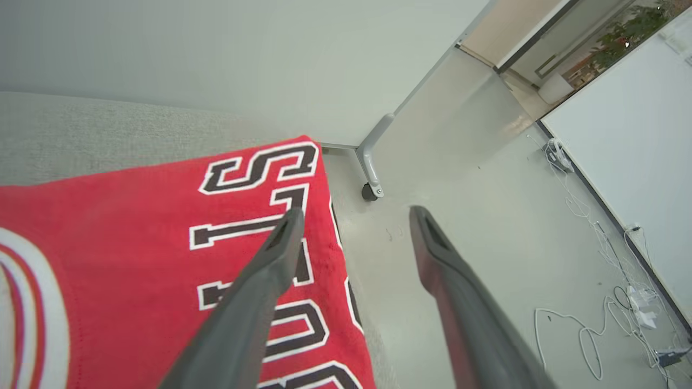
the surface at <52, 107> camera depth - 21.4 cm
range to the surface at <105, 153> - 21.6 cm
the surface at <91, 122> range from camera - 22.4 cm
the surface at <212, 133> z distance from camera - 29.0 cm
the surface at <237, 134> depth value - 30.9 cm
